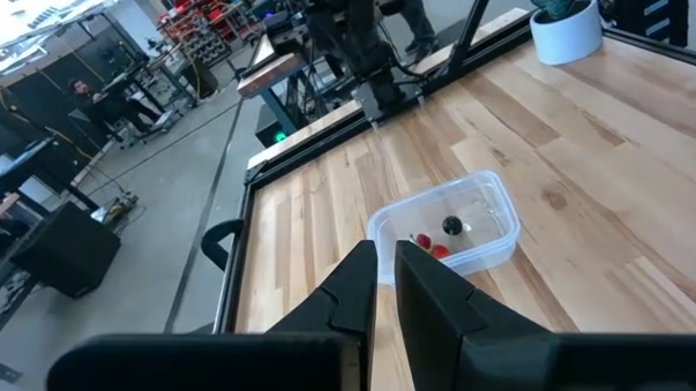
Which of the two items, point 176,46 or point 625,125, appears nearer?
point 625,125

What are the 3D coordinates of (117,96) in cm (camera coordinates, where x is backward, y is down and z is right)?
(-512.2, -135.0, -313.7)

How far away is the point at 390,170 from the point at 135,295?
274.9cm

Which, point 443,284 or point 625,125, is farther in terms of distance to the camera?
point 625,125

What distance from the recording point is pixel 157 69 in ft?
17.92

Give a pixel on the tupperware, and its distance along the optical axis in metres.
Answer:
(448, 224), 0.468 metres

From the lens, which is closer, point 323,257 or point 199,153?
point 323,257

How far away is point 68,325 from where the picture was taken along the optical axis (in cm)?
289.5

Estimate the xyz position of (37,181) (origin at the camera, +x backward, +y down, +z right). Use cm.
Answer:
(-369.2, -13.6, -303.2)

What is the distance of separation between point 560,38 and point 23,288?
402.8cm

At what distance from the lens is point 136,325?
2432mm

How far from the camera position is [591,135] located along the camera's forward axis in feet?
1.55

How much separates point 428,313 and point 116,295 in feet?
11.20

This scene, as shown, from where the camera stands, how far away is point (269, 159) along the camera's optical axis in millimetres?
915

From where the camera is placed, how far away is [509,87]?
64.6 cm

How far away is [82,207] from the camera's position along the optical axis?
13.105 feet

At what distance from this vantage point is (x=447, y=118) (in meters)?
0.68

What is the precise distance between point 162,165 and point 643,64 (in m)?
5.02
